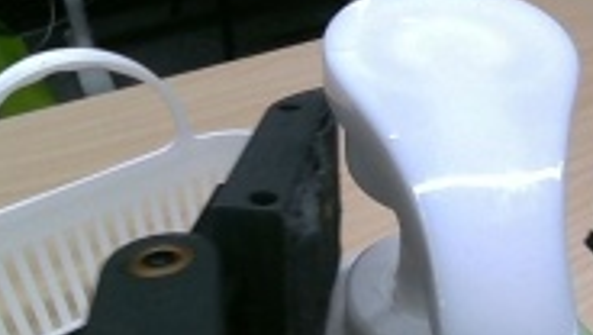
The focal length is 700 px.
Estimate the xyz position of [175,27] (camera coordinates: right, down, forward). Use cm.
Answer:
(-31.9, -38.2, 195.1)

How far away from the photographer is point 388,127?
8.1cm

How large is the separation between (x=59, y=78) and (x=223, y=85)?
4.417 ft

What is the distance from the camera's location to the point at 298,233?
3.11 inches

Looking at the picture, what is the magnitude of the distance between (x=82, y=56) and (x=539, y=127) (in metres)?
0.229

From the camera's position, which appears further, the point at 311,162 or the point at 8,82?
the point at 8,82

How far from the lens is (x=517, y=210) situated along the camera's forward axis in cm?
7.6

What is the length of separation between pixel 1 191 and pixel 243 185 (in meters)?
0.425

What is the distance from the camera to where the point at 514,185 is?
0.077m

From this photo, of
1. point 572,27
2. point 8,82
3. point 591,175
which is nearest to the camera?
point 8,82

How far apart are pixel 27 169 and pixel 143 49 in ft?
4.687

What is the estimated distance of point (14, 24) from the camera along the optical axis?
1961 millimetres

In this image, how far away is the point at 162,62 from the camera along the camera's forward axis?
1.812 m

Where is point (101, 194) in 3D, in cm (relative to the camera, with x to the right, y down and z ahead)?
(-7.9, 1.1, 31.2)

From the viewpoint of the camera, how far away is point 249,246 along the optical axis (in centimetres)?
7.6

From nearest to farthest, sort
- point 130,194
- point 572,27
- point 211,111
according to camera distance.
point 130,194 < point 211,111 < point 572,27

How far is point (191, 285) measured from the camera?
0.223 ft

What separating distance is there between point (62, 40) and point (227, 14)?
0.659 metres

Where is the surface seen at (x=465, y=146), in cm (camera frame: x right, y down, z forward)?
(1.9, -0.2, 7.9)

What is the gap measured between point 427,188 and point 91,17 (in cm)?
205.5

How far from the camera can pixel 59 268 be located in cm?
32.1

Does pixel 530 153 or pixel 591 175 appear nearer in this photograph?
pixel 530 153

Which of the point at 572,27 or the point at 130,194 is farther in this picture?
the point at 572,27
